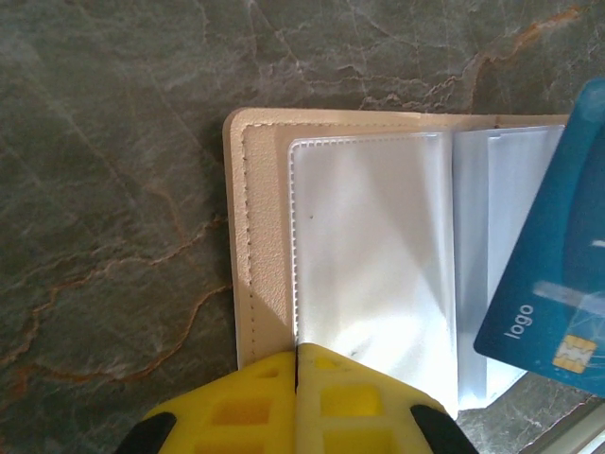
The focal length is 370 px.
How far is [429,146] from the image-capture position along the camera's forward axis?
4.18 inches

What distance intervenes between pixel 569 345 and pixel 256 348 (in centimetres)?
9.0

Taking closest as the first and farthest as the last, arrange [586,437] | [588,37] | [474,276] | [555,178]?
[555,178], [474,276], [588,37], [586,437]

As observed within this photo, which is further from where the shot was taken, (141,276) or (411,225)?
(411,225)

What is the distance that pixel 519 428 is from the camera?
166 mm

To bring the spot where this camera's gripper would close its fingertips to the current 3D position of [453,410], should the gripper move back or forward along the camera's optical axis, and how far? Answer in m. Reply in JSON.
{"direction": "forward", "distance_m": 0.036}

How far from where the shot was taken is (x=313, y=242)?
0.294 feet

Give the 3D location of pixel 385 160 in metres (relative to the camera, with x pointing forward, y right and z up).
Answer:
(0.098, 0.023, 0.018)

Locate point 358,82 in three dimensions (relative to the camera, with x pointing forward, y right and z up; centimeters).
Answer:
(9.9, 1.6, 3.9)

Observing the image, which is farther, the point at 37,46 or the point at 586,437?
the point at 586,437

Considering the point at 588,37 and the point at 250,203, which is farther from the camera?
the point at 588,37

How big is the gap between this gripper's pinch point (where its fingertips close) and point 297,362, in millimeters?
14

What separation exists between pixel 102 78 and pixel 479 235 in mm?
112

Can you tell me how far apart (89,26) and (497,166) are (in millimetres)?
116

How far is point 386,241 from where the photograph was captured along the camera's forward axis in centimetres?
10.1

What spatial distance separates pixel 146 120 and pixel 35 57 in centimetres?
2.0

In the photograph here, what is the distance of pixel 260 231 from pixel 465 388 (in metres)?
0.099

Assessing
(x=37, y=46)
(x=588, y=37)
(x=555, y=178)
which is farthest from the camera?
(x=588, y=37)

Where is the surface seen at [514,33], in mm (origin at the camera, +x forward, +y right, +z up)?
(134, 79, 71)

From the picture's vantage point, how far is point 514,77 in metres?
0.136

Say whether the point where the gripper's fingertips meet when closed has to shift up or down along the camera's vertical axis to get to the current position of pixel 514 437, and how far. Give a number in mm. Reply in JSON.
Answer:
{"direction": "down", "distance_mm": 59}

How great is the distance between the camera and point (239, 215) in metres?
0.080

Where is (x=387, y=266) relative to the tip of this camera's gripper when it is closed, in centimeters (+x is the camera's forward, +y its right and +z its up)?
(0.9, 2.3, 2.4)

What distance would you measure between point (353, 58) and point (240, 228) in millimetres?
55

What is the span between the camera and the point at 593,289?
3.99 inches

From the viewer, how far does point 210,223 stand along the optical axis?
0.269 ft

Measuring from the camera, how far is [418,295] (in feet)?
0.361
